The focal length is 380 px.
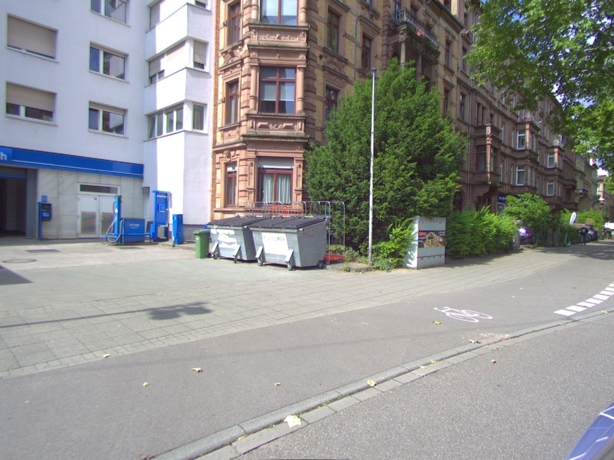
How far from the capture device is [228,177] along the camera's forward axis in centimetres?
1803

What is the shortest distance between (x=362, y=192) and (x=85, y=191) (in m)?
14.6

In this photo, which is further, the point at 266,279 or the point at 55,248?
the point at 55,248

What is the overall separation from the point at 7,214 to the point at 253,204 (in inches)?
608

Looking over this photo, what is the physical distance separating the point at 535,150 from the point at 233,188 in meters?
37.1

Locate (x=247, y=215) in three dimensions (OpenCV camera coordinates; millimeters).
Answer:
(-2060, -490, 13195)

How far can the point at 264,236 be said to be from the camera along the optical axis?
11079 millimetres

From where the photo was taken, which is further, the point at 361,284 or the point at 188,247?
the point at 188,247

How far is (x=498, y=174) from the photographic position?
32.2 metres

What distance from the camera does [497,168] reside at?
3269 cm

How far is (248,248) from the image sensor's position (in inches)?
462

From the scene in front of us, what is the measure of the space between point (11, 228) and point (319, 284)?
2119 cm

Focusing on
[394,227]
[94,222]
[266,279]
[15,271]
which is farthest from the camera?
[94,222]

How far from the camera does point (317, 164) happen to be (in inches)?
487

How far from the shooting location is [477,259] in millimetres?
14884

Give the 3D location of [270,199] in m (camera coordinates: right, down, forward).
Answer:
(-1.54, -1.25, 16.08)

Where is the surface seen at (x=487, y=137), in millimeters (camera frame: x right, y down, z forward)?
(14723, -7281, 31088)

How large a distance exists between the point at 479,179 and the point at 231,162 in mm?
22507

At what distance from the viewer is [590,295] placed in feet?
28.9

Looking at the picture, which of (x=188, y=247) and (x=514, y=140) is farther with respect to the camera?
(x=514, y=140)

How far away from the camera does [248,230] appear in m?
11.7

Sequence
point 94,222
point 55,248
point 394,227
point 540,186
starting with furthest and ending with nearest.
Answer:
point 540,186
point 94,222
point 55,248
point 394,227

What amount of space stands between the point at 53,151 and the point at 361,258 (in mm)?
15192
